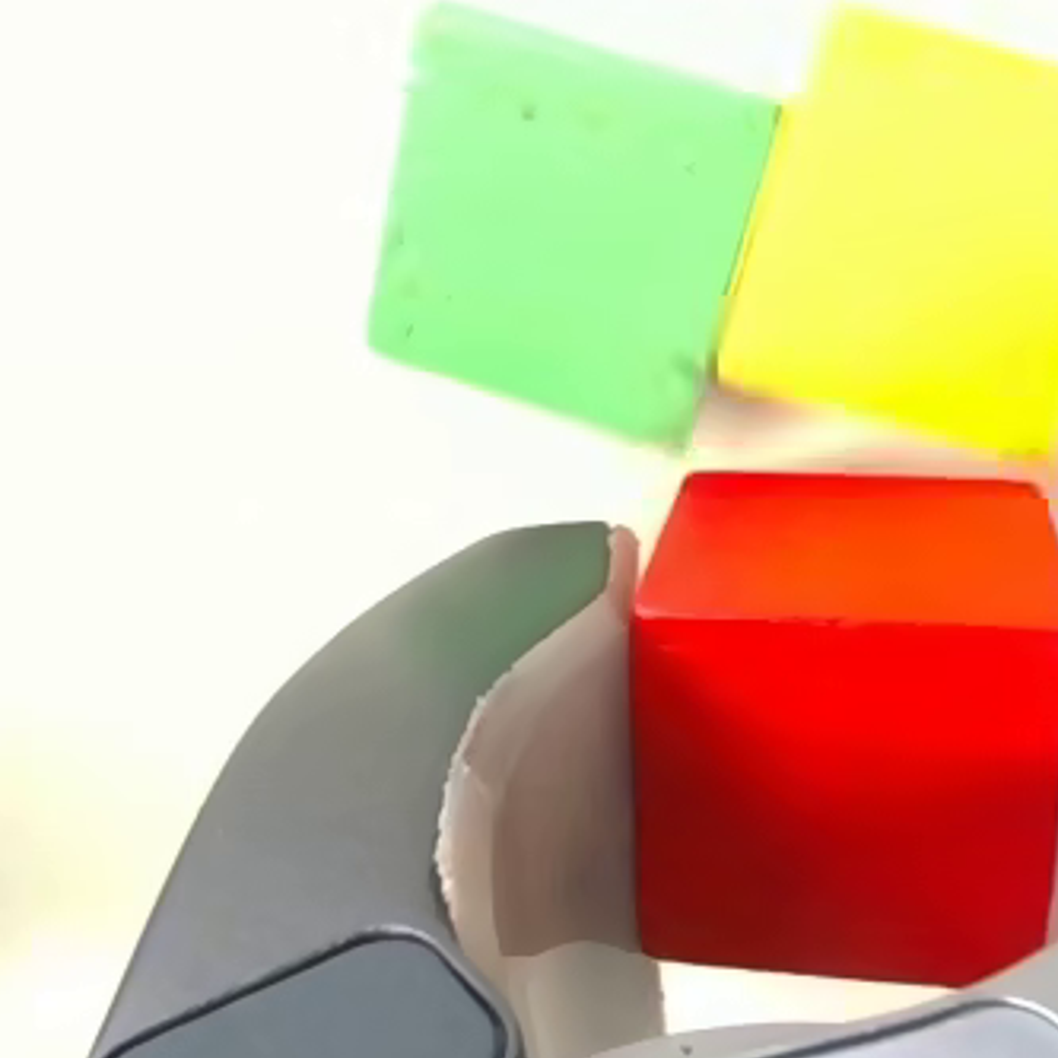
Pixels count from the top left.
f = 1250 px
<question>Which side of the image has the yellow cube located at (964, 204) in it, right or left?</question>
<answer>Right.</answer>
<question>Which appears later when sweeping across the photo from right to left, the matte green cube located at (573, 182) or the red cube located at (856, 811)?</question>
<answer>The matte green cube.</answer>
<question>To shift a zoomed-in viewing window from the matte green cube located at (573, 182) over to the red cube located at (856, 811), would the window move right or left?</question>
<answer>Right.</answer>
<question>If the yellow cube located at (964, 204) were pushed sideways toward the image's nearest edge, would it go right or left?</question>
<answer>Right.</answer>
